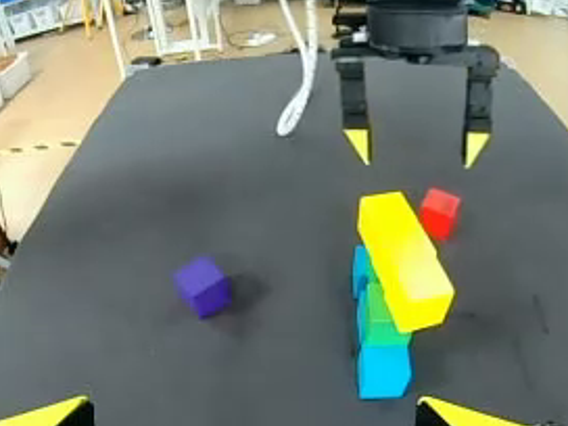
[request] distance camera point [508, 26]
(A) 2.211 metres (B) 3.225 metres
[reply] B
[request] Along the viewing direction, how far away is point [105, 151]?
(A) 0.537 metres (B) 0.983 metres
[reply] A
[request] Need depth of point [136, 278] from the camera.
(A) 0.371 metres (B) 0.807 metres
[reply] A
